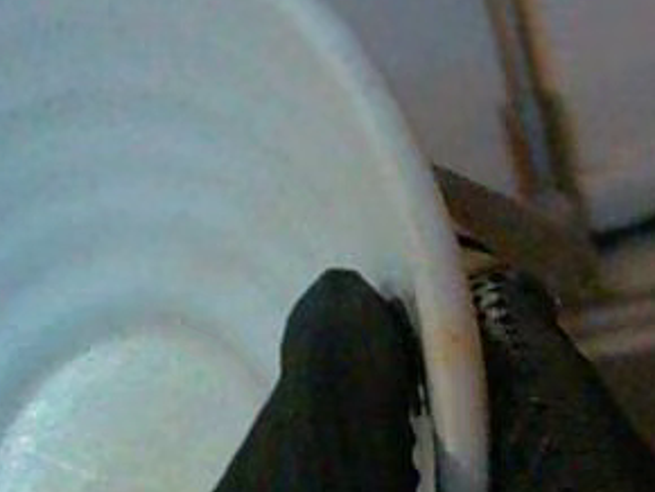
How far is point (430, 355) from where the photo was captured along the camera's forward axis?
7.3 cm

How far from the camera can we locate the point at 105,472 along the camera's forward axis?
0.457ft

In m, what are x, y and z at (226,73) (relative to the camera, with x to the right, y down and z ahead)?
(-0.013, -0.023, 0.119)

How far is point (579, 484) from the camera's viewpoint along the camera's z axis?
63 mm

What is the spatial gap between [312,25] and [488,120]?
34.6 cm

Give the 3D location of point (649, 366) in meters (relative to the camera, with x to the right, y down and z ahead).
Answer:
(0.129, 0.049, 0.357)

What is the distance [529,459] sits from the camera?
6.6 centimetres

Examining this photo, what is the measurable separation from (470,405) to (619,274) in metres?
0.348

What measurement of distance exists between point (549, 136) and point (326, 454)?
331 mm

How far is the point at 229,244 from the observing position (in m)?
0.132

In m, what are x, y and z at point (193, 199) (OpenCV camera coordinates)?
(-0.020, -0.007, 0.135)

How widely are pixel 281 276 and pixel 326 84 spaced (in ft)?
0.134

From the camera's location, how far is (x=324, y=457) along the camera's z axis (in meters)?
0.066

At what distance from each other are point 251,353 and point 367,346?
0.055m

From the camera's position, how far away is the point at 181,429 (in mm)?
133

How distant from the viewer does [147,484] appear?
0.438 feet

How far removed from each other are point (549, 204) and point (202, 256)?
0.826 ft

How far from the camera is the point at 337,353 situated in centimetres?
7.5
